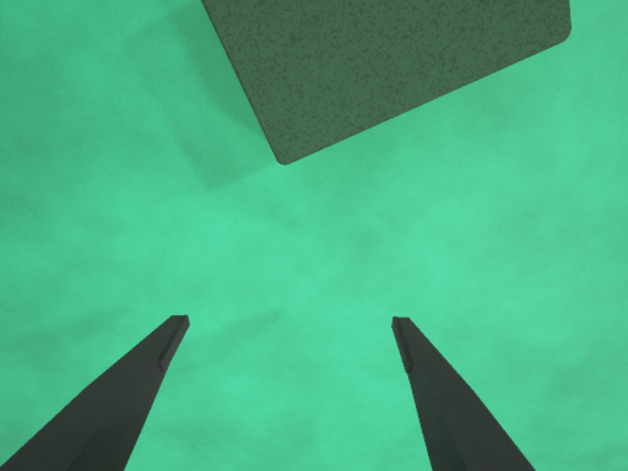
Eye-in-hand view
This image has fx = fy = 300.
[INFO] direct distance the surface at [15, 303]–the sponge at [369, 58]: 22.3 centimeters.
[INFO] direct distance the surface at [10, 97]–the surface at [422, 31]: 16.9 centimeters.
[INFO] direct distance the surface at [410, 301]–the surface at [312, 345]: 6.5 centimeters.
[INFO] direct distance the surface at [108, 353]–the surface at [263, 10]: 20.4 centimeters.
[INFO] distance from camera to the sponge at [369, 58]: 9.9 centimeters.
